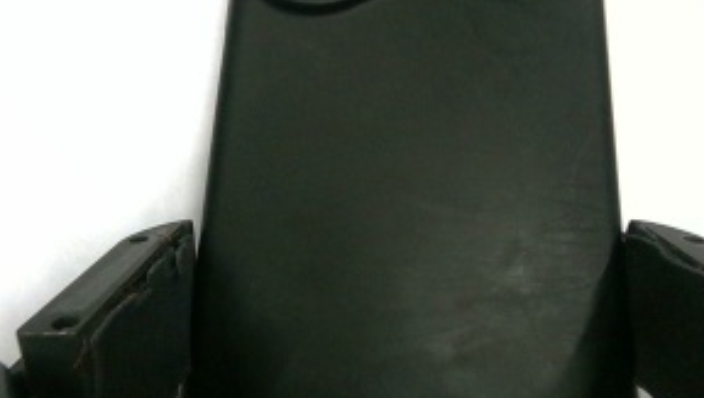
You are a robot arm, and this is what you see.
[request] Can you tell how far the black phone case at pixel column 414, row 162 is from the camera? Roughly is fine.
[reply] About 11 centimetres.
